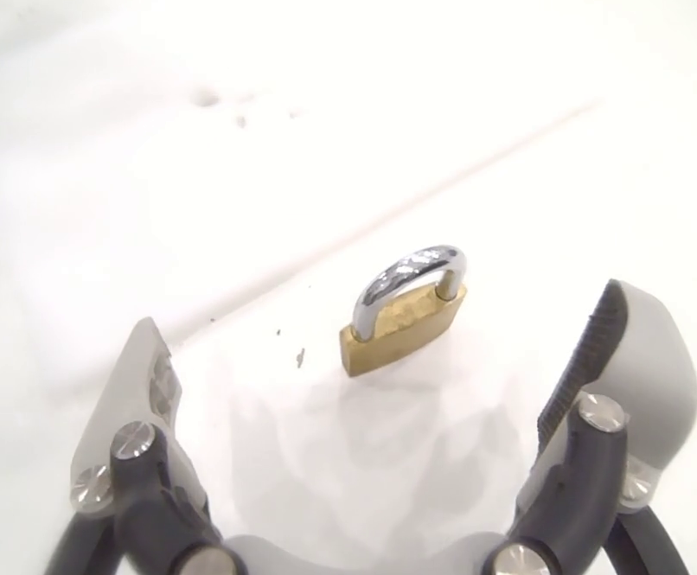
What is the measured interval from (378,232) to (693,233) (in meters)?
0.152

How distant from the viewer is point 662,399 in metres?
0.069

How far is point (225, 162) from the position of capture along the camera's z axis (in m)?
0.202

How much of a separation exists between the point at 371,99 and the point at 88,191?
5.70 inches

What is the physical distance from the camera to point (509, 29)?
25.4cm

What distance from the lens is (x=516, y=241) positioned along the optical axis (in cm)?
18.3

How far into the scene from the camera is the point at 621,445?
6.6 cm

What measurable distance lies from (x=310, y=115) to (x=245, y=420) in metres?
0.152

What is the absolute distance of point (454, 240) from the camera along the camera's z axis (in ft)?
0.599

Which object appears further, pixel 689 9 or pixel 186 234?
pixel 689 9

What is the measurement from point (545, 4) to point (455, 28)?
0.242ft

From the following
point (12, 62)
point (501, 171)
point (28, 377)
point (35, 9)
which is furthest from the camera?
point (35, 9)

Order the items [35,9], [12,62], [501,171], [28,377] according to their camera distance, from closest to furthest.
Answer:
1. [28,377]
2. [501,171]
3. [12,62]
4. [35,9]

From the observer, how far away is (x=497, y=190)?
195mm

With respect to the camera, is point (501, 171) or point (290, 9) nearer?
point (501, 171)

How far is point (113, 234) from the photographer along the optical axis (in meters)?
0.184

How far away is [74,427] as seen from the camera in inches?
5.84

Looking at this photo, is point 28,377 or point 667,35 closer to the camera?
point 28,377

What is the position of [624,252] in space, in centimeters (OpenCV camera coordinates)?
(12.6, -1.6, 18.0)

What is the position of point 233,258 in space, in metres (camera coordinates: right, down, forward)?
(-0.049, -0.012, 0.178)

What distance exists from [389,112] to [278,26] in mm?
97

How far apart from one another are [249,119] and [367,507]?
0.186 m

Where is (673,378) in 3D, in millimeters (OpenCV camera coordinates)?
(58, 16, 69)
